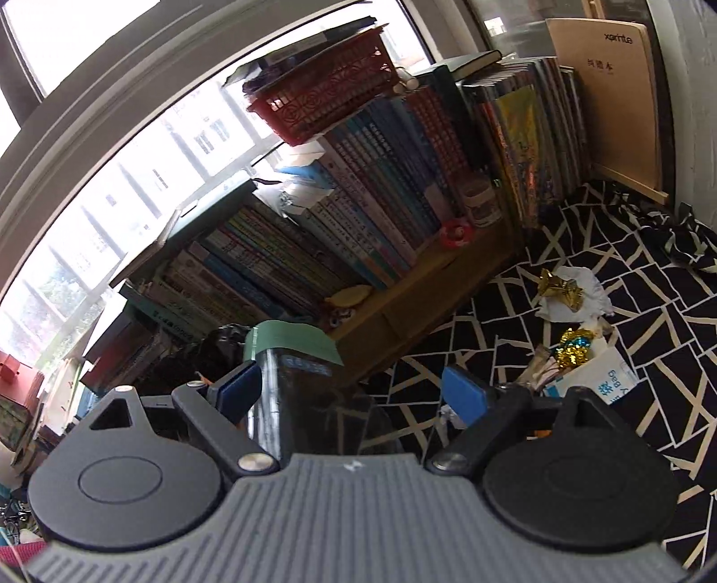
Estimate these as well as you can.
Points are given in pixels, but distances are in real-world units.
<question>Could you work out the distance between the spot at pixel <244, 106> and the spot at pixel <353, 322>?</question>
<answer>around 42.8cm</answer>
<question>What's the range from the camera to the spot at pixel <244, 106>?</question>
<answer>around 51.9cm</answer>
<question>Find the distance between the spot at pixel <338, 59> and the camera.</question>
<answer>around 34.4cm</answer>
<question>Find the distance between the spot at pixel <372, 217> and the camera.</question>
<answer>around 41.6cm</answer>
